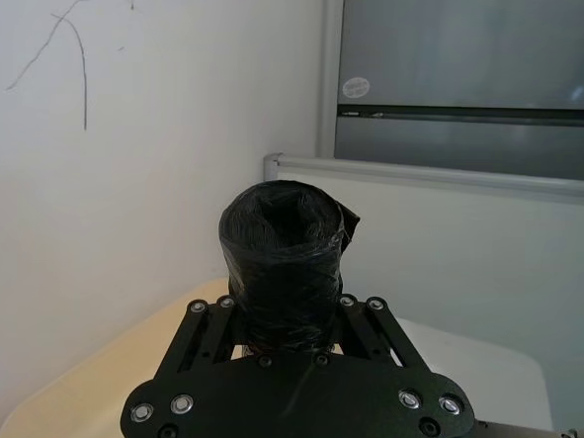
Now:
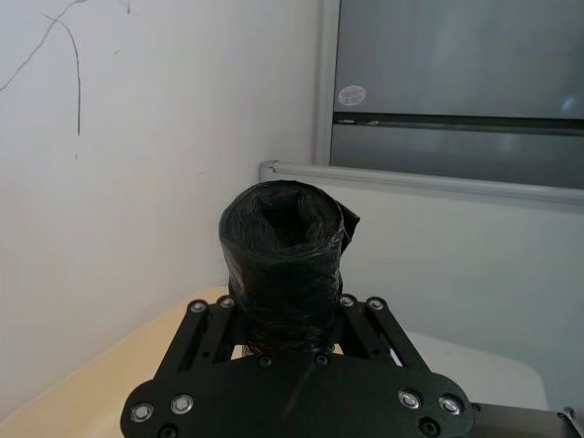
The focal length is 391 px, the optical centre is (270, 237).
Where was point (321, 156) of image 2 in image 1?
[326, 147]
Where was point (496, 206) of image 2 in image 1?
[500, 198]
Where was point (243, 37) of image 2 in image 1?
[247, 30]
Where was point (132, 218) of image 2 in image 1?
[138, 211]
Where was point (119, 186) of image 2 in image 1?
[125, 180]
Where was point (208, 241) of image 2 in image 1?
[212, 234]
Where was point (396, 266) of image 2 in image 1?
[400, 258]
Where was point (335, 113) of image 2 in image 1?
[339, 105]
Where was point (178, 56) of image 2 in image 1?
[182, 51]
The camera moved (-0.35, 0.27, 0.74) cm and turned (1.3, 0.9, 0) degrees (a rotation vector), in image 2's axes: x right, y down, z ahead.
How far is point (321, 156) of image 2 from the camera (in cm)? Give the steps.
In image 1: (326, 147)
Lens distortion: small
Without the rotation = (326, 147) rotated by (-1.3, -0.9, 0) degrees = (319, 156)
Parallax in x = 319 - 321 = -2 px, too small to triangulate
Depth by eye ≈ 105.4 cm
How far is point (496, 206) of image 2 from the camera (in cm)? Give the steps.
In image 1: (500, 198)
Lens distortion: small
Without the rotation = (500, 198) rotated by (-1.3, -0.9, 0) degrees = (491, 207)
Parallax in x = 491 - 496 = -5 px, too small to triangulate
Depth by eye ≈ 62.7 cm
